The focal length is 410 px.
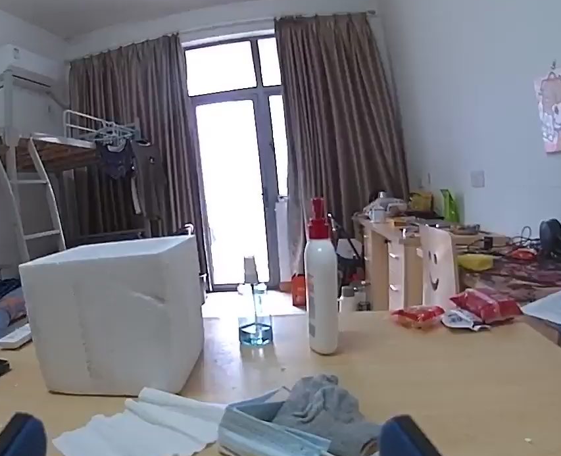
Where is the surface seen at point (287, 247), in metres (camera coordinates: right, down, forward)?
(0.070, 0.191, 3.944)

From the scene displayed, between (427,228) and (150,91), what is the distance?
3428mm

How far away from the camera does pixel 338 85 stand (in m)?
3.714

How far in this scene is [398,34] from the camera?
3.182 metres

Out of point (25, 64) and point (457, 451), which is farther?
point (25, 64)

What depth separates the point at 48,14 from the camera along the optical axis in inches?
125.50

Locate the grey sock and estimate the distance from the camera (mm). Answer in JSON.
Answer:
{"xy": [327, 410], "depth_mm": 324}

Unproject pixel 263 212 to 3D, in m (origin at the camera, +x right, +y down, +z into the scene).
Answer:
(-0.168, -0.157, 4.038)

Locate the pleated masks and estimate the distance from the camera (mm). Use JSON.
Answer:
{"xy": [271, 443], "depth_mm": 273}

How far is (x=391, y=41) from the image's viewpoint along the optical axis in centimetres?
344.5

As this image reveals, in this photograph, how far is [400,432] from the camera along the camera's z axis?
92mm

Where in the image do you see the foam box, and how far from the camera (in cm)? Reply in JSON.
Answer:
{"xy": [113, 314], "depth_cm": 38.6}

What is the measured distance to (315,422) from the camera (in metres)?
0.306

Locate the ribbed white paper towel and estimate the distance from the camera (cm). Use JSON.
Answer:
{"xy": [139, 436], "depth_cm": 30.7}

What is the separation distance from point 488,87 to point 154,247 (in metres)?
1.904

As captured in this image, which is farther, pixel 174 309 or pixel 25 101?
pixel 25 101

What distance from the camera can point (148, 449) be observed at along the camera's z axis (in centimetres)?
28.4

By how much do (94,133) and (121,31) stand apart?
1.743m

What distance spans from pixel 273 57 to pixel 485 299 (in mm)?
3833

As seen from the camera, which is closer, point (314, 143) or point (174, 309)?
point (174, 309)

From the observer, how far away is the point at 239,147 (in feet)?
13.167
